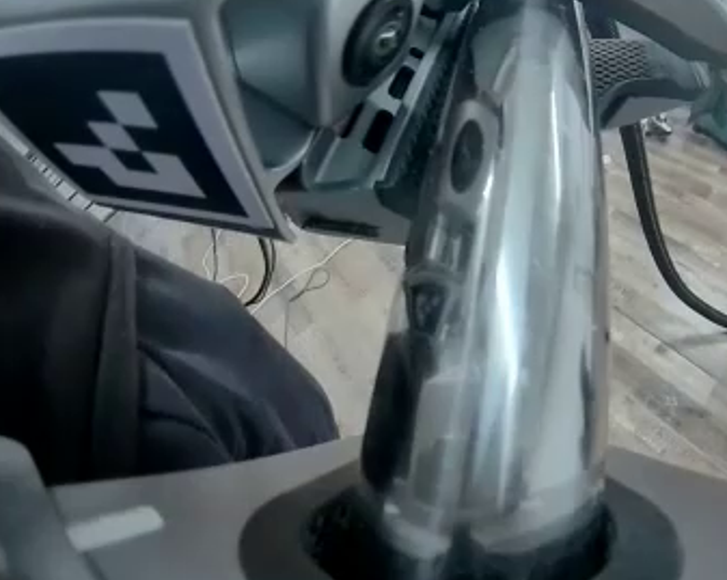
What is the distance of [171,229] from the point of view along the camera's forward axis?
204.6 cm

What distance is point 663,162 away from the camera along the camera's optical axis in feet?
3.098

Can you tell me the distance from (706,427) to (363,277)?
1.138 metres

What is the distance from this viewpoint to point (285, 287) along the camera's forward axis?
51.67 inches

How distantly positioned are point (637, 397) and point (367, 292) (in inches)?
34.67

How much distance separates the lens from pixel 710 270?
0.660 metres

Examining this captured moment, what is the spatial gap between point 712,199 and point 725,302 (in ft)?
1.660

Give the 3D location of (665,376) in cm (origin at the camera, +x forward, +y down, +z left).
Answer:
(59.0, 24.3, -74.7)

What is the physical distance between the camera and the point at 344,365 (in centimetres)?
101.9

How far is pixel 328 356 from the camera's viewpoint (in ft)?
3.471

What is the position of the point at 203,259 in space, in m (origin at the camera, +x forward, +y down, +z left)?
(1.692, -0.143, 0.814)

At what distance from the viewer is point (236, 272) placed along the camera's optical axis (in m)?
1.506

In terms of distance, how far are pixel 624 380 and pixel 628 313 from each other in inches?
8.18

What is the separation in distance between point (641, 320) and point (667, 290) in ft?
0.494

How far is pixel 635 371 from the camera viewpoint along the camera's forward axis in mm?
637

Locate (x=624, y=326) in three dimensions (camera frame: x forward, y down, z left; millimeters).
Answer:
(707, 114, -703)

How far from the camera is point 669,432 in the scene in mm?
523
